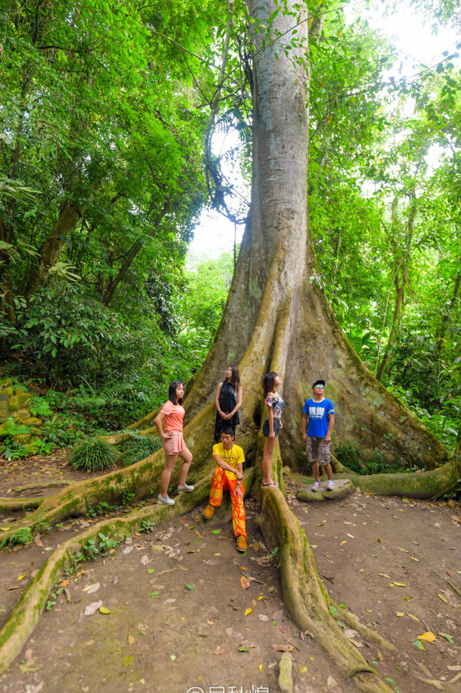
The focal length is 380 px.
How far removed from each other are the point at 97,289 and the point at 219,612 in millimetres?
9024

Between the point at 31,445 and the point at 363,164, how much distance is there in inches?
379

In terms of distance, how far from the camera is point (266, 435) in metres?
4.52

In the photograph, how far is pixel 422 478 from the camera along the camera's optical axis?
5355 mm

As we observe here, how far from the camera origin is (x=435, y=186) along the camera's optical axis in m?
11.1

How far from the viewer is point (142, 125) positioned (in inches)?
383

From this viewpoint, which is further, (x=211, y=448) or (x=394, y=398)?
(x=394, y=398)

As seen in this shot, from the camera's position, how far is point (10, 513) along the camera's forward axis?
170 inches

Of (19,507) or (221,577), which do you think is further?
(19,507)

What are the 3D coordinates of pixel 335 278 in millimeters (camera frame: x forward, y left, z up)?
(8212, -2221, 1434)

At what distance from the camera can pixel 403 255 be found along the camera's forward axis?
1022 centimetres

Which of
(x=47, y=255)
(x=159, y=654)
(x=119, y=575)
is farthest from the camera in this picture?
(x=47, y=255)

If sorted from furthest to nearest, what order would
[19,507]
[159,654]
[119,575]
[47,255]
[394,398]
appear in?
[47,255] > [394,398] > [19,507] > [119,575] > [159,654]

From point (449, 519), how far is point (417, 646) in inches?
92.4

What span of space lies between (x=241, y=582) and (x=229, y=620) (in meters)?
0.45

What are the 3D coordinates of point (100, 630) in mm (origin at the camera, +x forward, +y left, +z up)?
(2686, 920, -2005)

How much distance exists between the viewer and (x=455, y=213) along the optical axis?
10421mm

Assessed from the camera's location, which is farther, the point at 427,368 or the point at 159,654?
the point at 427,368

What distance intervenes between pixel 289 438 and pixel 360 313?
5177 mm

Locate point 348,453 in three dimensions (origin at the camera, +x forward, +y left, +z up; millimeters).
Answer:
(5959, -1825, -1668)

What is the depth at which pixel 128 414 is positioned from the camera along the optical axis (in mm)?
8476

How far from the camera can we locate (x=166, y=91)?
33.9 feet

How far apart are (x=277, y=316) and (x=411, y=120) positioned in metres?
7.94
